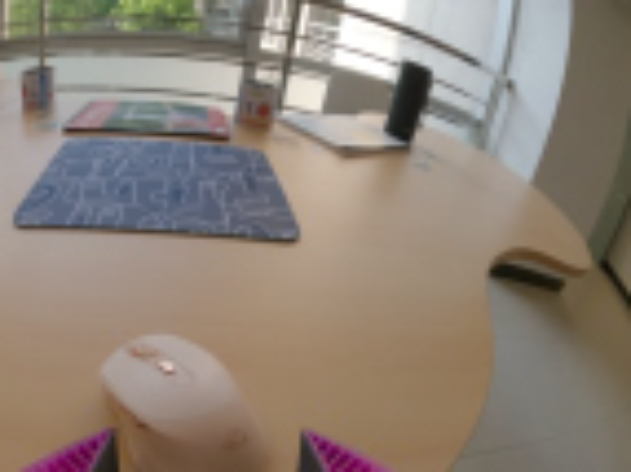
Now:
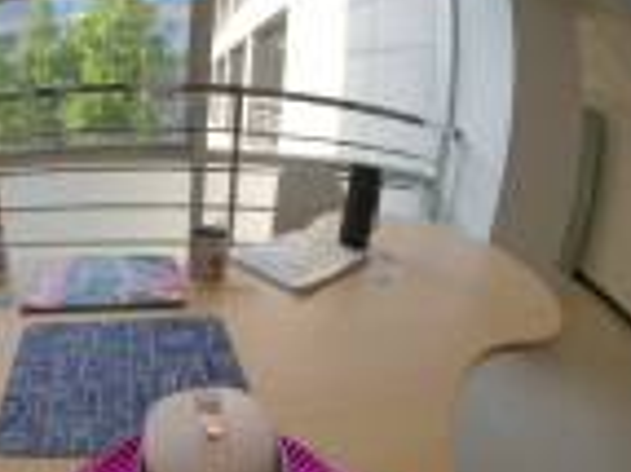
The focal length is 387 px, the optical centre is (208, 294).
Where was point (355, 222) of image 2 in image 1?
[401, 111]
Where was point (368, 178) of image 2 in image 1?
[418, 76]
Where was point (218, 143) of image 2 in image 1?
[272, 44]
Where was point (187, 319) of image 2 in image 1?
[230, 148]
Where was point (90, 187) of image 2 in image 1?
[138, 72]
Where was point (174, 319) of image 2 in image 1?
[217, 147]
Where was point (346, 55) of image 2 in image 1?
out of view
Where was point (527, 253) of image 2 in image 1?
[562, 217]
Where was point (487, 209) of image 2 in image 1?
[530, 161]
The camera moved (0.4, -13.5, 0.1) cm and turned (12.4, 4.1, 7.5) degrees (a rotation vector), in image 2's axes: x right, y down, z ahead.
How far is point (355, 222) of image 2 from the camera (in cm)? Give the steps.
Same point in image 1: (401, 111)
Lens distortion: too large to triangulate
Estimated depth ≈ 88.7 cm
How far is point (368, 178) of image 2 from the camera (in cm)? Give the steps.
Same point in image 1: (418, 76)
Lens distortion: too large to triangulate
Estimated depth ≈ 84.0 cm
